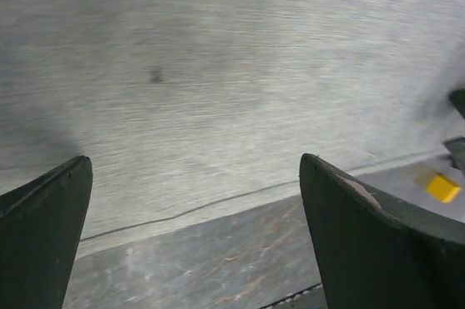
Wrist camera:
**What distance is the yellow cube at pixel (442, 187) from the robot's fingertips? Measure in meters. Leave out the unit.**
0.435

